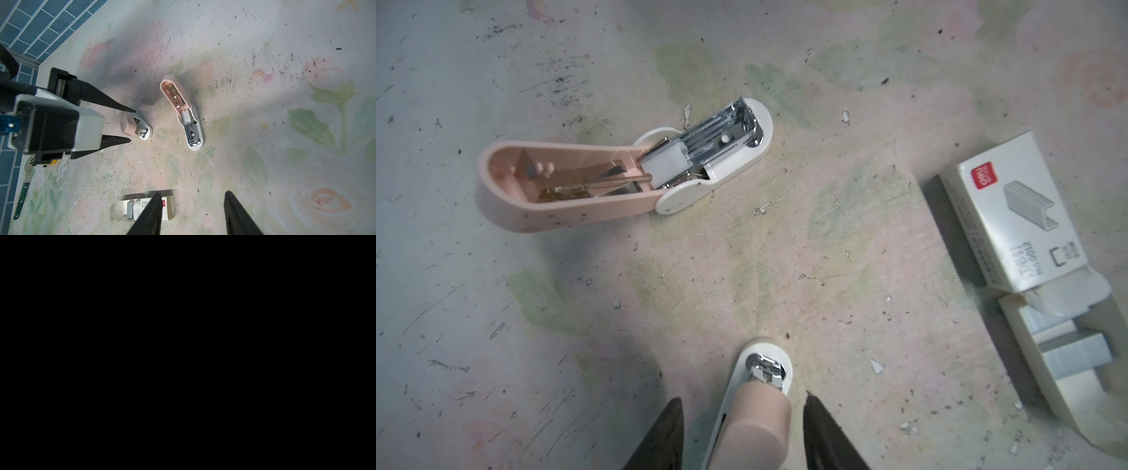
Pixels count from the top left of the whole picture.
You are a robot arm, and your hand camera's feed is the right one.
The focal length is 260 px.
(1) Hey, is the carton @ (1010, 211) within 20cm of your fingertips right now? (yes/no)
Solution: Yes.
